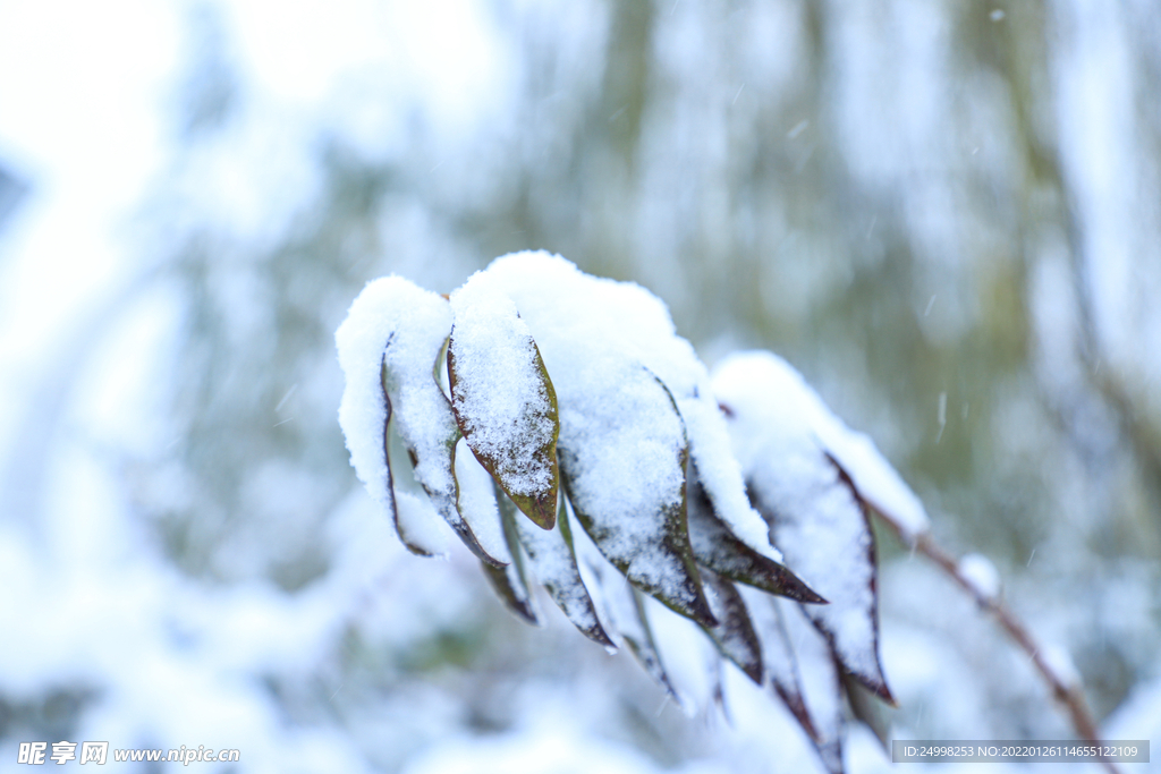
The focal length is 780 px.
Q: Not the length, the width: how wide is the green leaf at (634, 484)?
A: 2.4 cm
